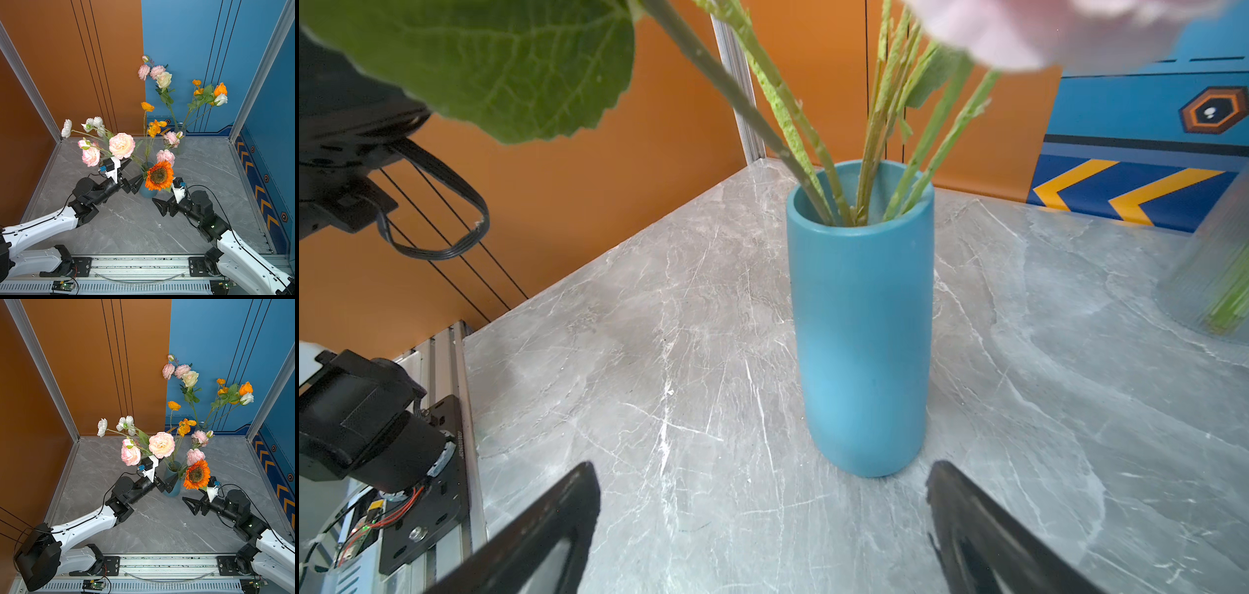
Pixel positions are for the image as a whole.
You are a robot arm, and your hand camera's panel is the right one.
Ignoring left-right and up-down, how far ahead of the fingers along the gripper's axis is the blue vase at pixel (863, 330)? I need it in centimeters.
around 8.2 cm
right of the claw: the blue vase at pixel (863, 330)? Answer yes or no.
yes
